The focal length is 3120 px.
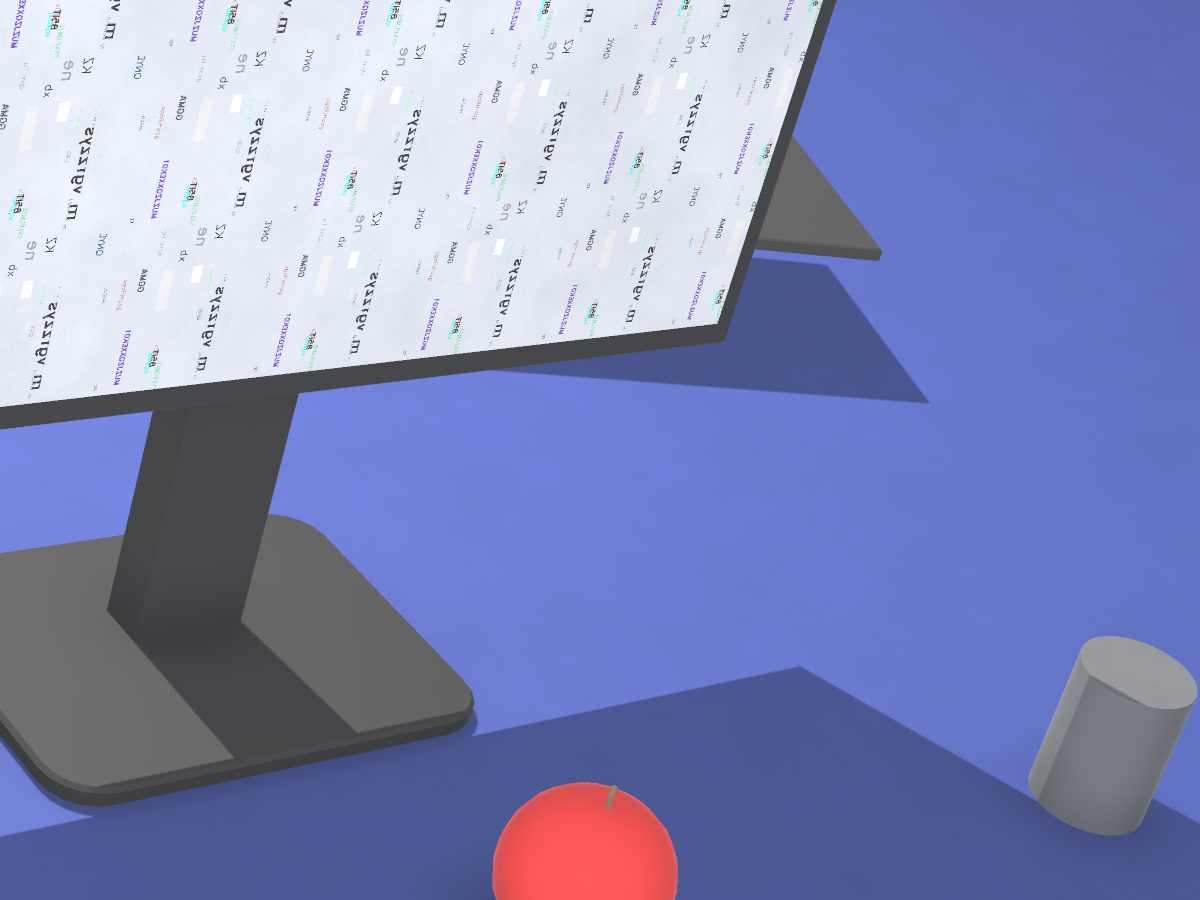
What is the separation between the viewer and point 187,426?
1320 mm

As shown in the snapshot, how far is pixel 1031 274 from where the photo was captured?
2013mm

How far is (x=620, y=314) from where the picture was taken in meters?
1.432

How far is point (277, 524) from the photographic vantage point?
1.488m

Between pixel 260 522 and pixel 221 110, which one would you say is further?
pixel 260 522

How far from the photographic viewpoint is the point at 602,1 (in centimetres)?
131.5

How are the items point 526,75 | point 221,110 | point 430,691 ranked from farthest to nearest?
1. point 430,691
2. point 526,75
3. point 221,110

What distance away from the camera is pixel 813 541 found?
1635 millimetres

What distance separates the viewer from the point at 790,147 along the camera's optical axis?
6.129ft

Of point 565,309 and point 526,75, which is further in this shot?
point 565,309

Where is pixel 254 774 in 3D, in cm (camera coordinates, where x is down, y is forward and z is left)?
(13.8, 132.6, 14.7)

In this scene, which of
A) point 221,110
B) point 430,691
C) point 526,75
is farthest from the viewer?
point 430,691

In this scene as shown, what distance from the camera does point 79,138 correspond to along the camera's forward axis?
1.189m

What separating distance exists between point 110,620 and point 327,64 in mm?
289

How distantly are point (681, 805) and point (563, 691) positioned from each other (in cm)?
8.9

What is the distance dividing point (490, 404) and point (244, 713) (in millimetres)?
360

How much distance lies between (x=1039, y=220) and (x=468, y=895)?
0.933m

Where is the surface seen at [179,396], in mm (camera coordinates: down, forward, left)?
(-22, 1294, 174)

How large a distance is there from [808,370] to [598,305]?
0.406 meters

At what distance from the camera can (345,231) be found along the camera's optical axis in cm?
129.9

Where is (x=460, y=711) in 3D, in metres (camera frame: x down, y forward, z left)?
(0.117, 1.395, 0.062)

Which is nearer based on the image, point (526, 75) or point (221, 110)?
point (221, 110)

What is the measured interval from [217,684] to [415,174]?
0.794ft
